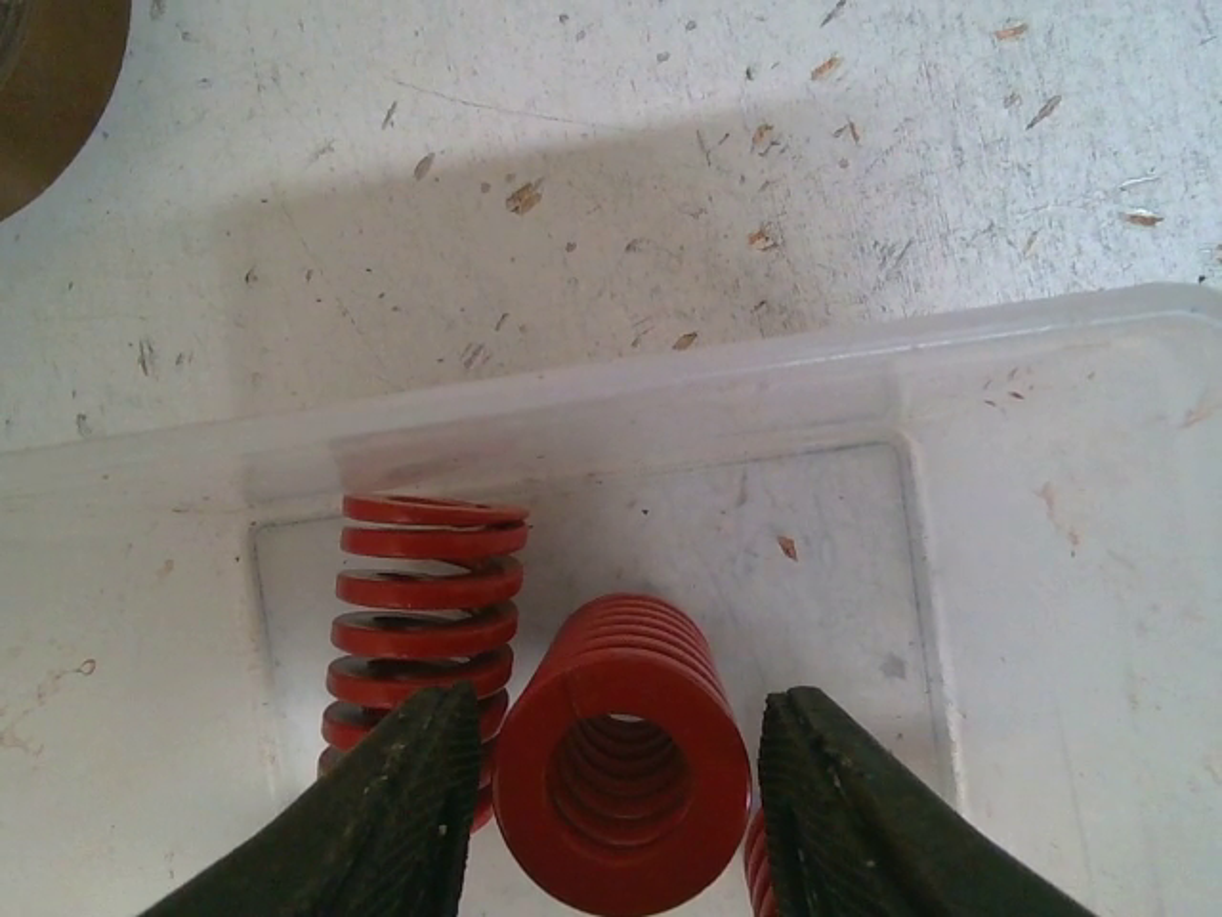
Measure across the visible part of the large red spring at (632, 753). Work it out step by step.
Physical size ≈ 2.8 cm
Endpoints: (496, 803), (731, 718)
Size in the image = √((731 - 496)² + (803 - 718)²) = 250 px
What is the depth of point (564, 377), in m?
0.136
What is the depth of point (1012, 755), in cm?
13.2
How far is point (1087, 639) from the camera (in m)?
0.131
